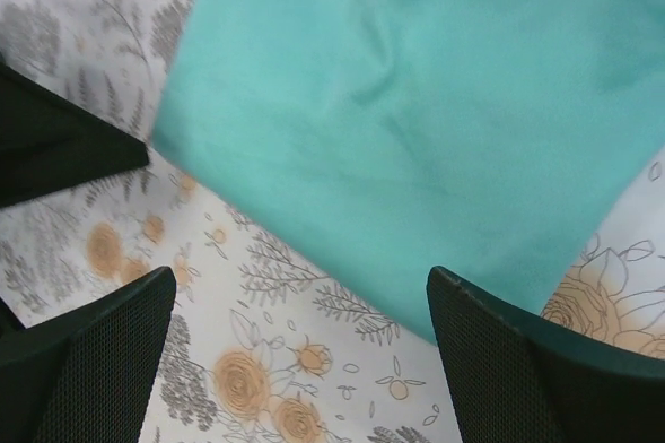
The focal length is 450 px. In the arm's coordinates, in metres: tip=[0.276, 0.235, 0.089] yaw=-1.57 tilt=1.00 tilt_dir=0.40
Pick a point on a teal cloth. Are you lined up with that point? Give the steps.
Teal cloth: pixel (412, 107)
Where the gripper would land if lowered straight down: (375, 263)
Offset right in the picture ≈ 0.018 m
Offset up in the picture ≈ 0.070 m
Picture right, in the arm's axes = (cos(yaw), sin(yaw)) = (cos(-1.57), sin(-1.57)) = (0.001, -1.000)
Picture up, in the arm's axes = (-sin(yaw), cos(yaw)) = (1.000, 0.001)
Move = offset right × picture right + offset up × picture up = 0.018 × (0.001, -1.000) + 0.070 × (1.000, 0.001) = (0.070, -0.018) m
Goal = tip + move = (0.276, 0.235) + (0.070, -0.018) = (0.346, 0.217) m
Distance to move = √(0.070² + (-0.018)²) = 0.072 m
Lined up (within 0.02 m)? 0.072 ≥ 0.02, so no
